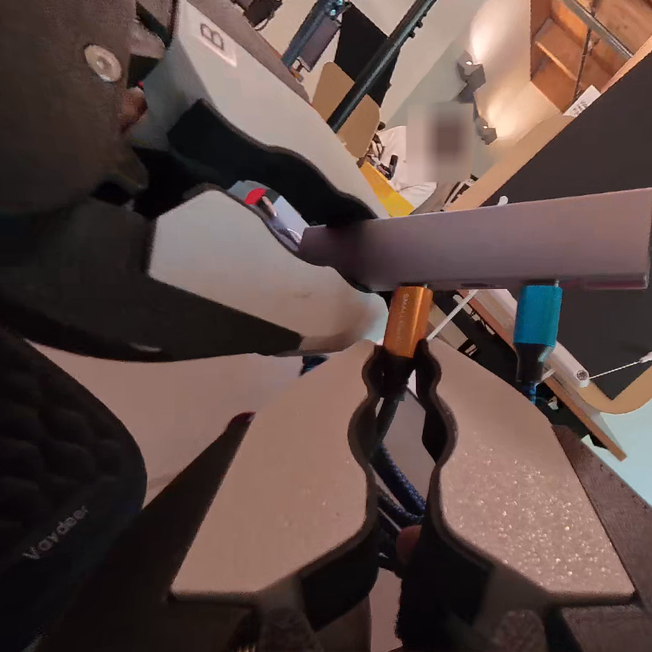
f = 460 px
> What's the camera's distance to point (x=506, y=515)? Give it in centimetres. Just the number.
6.8
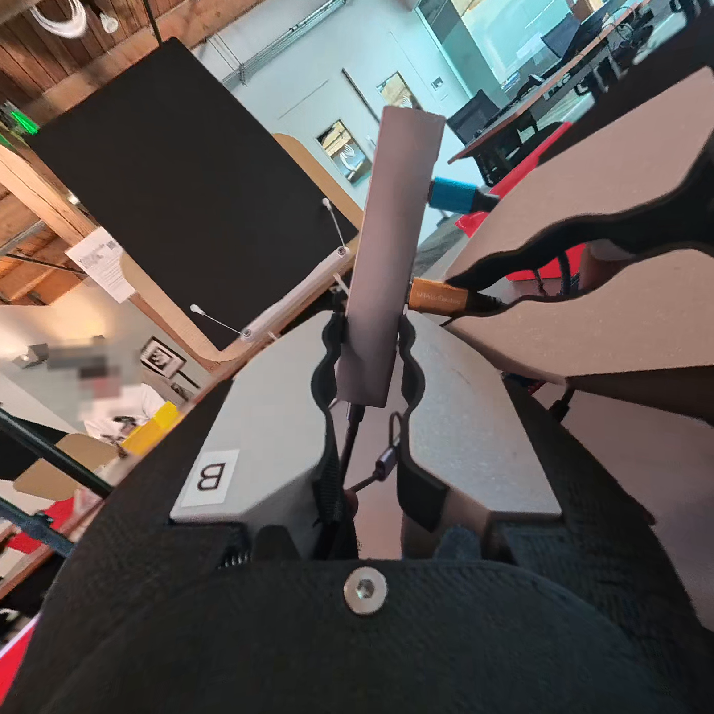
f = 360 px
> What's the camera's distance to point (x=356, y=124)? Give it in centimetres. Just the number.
468.4
